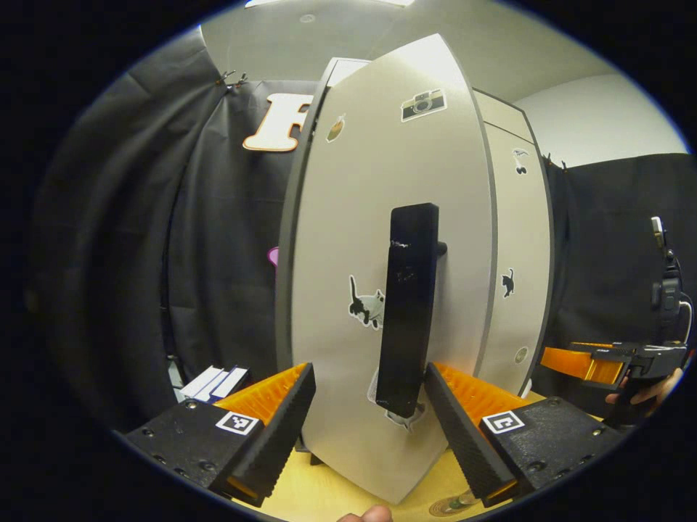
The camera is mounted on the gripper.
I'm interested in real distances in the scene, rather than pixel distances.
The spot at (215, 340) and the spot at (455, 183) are 752mm apart.
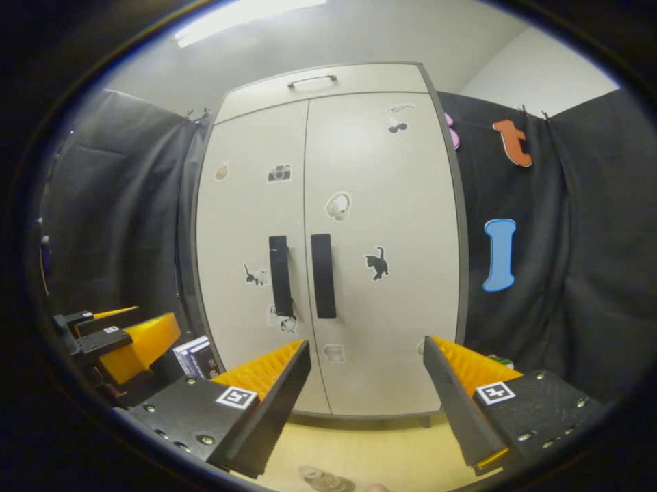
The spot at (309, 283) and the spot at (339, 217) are 134mm apart.
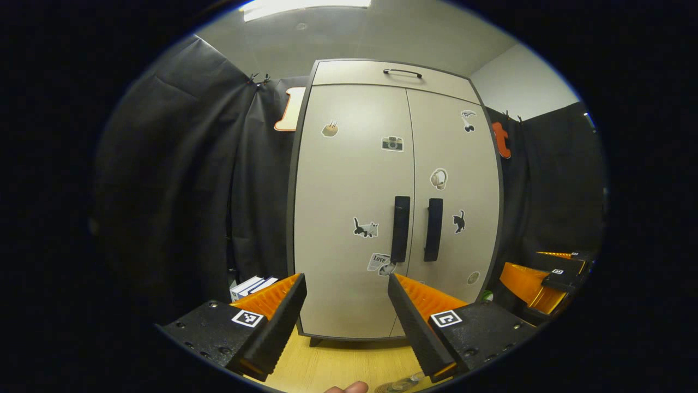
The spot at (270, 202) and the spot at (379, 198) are 541mm apart.
